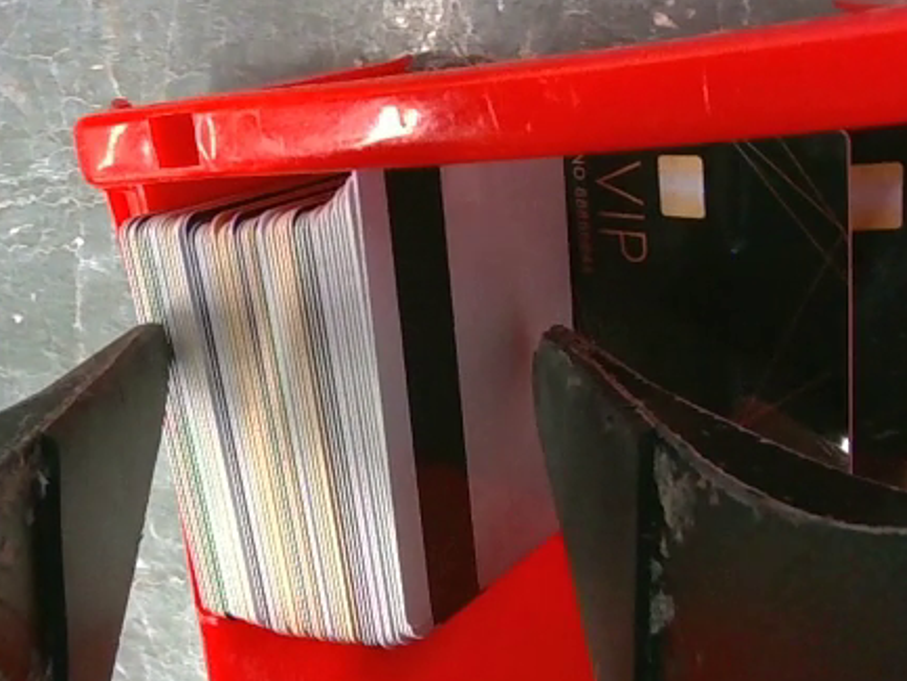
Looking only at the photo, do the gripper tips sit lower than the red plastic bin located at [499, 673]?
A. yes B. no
B
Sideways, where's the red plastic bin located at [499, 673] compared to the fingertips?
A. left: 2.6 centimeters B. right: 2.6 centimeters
B
